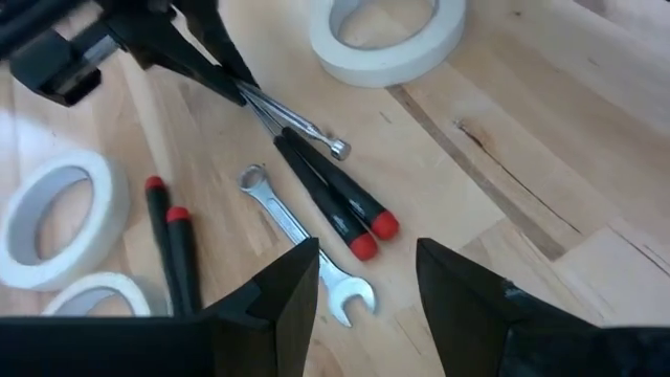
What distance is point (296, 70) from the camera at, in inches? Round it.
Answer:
Approximately 11 inches
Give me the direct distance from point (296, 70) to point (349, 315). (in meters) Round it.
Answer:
Approximately 0.19 meters
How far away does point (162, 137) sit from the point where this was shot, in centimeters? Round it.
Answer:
Approximately 28 centimeters
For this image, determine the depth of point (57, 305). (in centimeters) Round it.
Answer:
Approximately 22 centimeters
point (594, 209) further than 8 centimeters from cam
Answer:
Yes
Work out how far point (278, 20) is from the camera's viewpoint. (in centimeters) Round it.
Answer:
Approximately 30 centimeters
